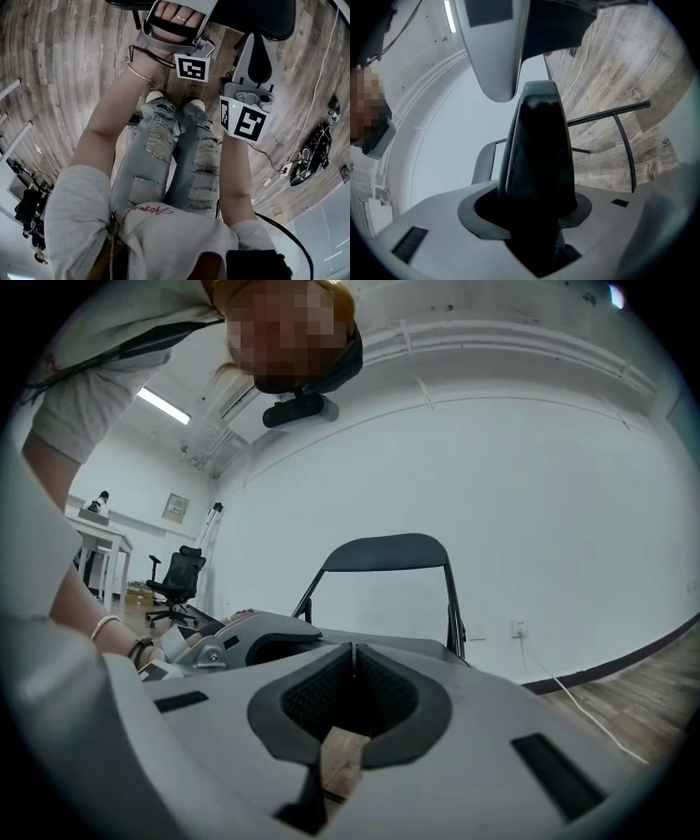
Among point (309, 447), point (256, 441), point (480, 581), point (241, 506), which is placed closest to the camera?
point (480, 581)

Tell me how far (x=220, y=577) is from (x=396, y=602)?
216.0 cm

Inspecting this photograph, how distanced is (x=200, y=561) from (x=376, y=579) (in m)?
2.34

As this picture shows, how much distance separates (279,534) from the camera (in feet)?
4.59

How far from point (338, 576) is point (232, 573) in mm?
1437

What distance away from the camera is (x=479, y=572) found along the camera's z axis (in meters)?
0.71

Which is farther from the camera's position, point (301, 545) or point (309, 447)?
point (309, 447)

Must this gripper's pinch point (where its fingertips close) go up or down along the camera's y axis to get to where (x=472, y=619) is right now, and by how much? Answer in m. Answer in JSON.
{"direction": "down", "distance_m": 0.238}

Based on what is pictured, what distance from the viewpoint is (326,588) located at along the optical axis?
3.539ft

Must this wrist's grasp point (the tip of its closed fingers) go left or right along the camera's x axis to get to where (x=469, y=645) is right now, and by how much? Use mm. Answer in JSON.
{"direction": "right", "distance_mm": 587}

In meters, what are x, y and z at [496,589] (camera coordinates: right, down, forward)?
(0.712, 0.140, 0.662)

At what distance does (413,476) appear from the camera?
968 millimetres

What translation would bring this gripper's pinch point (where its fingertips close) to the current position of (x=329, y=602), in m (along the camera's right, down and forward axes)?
(-0.140, 0.216, 0.941)

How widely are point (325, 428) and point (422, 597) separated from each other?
1861mm

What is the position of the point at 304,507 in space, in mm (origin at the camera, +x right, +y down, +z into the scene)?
(-403, -445, 1326)

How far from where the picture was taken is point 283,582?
1271 millimetres

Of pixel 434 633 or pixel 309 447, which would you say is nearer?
pixel 434 633

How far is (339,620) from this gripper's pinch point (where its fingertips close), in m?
0.95

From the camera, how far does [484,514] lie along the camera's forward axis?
743mm

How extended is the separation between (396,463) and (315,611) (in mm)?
1158

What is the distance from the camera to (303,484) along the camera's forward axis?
4.607 ft

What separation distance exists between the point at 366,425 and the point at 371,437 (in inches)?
7.79

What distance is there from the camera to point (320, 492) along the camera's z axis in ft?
4.21

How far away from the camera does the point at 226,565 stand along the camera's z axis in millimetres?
1773

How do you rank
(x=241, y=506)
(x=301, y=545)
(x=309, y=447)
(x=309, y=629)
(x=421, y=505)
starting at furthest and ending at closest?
(x=241, y=506) → (x=309, y=447) → (x=301, y=545) → (x=421, y=505) → (x=309, y=629)

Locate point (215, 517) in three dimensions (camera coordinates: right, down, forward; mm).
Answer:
(-2262, -707, 2213)
